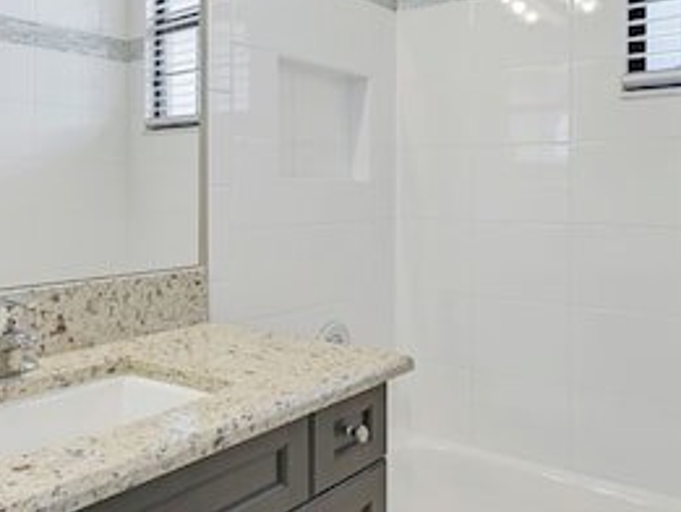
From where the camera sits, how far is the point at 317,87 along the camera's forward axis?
2.09 meters

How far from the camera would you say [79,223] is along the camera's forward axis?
4.76 feet

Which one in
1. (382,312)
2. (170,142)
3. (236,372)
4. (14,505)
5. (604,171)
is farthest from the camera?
(382,312)

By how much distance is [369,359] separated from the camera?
1.30m

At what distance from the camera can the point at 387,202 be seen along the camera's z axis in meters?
2.34

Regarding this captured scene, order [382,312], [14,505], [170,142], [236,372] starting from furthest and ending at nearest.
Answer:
[382,312]
[170,142]
[236,372]
[14,505]

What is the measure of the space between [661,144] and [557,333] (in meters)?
0.60

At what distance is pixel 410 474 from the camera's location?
2215 mm

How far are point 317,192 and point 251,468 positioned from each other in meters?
1.11

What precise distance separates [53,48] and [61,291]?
1.58 ft

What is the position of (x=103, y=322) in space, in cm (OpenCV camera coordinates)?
(-48, 13, 146)

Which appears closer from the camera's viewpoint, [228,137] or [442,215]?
[228,137]

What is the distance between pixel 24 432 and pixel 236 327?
59 cm

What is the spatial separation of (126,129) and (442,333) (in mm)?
1219

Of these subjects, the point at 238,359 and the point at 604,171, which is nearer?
the point at 238,359

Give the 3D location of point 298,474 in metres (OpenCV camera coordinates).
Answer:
(-0.06, 0.33, 1.12)

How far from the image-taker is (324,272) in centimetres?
208

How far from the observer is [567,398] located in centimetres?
207

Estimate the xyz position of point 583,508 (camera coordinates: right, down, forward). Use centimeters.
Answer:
(66, 68, 199)

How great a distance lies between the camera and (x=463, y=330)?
2.26 metres

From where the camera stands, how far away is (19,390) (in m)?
1.18

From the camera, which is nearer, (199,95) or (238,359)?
(238,359)

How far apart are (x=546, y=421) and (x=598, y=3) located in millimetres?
1196
